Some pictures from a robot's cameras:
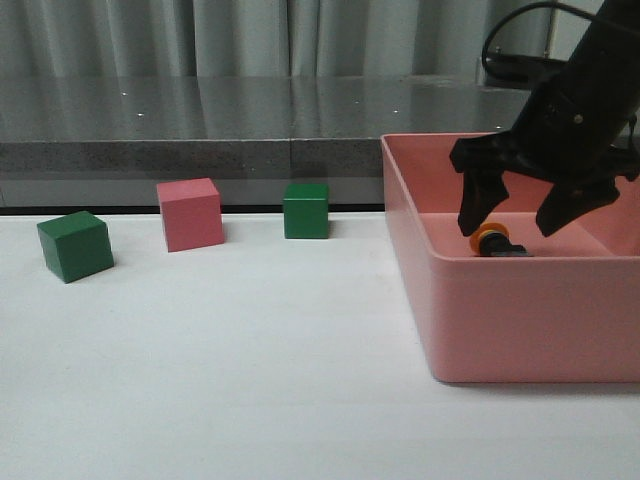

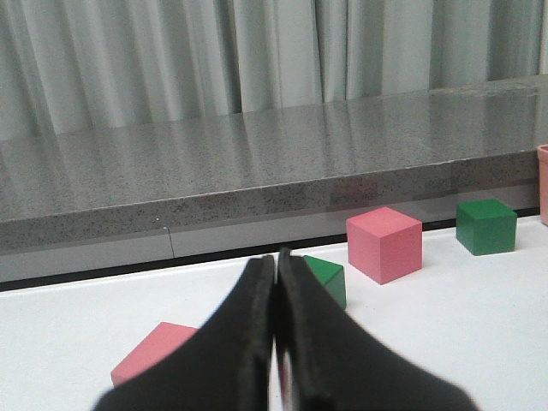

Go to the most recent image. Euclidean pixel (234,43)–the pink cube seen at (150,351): 80.8 centimetres
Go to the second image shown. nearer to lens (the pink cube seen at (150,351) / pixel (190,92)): the pink cube seen at (150,351)
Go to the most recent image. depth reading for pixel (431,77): 106.1 centimetres
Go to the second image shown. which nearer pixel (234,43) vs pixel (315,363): pixel (315,363)
